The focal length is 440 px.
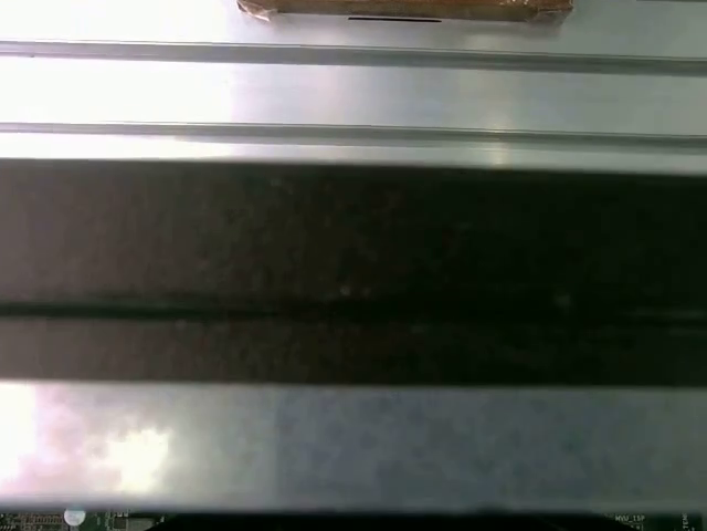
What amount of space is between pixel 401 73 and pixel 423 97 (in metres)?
0.016

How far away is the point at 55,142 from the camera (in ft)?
0.662

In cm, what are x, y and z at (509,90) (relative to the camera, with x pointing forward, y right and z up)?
(20.9, 7.6, 8.6)

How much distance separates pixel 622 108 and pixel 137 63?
0.232 metres

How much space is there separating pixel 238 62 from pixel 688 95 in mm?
217

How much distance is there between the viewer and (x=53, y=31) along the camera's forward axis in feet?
0.674

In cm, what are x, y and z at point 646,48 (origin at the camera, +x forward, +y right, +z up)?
(21.1, 14.4, 10.8)

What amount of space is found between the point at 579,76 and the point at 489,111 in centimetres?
4.8

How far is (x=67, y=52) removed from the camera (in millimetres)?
205

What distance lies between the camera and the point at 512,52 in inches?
8.27

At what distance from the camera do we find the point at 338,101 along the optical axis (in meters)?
0.206

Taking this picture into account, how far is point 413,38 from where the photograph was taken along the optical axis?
0.210 metres

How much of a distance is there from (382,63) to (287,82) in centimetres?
4.6

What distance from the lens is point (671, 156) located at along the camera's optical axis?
0.683 ft

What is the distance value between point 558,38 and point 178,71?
0.183 m

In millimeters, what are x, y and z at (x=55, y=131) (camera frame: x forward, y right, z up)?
(202, -138, 65)

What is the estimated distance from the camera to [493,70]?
20.9 cm

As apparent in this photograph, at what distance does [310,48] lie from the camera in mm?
208
